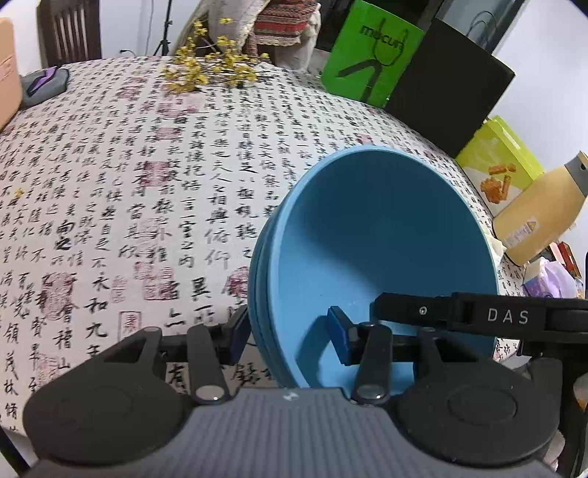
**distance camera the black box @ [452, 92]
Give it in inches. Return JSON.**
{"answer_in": 22.2}

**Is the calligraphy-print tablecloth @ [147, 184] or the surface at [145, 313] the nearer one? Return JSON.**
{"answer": "surface at [145, 313]"}

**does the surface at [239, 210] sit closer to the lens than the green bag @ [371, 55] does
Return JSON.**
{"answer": true}

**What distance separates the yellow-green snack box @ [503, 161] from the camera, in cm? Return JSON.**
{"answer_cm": 53.5}

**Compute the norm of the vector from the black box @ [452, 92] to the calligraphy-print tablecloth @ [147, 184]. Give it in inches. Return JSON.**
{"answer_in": 29.3}

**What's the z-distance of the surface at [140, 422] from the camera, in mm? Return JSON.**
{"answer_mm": 43}

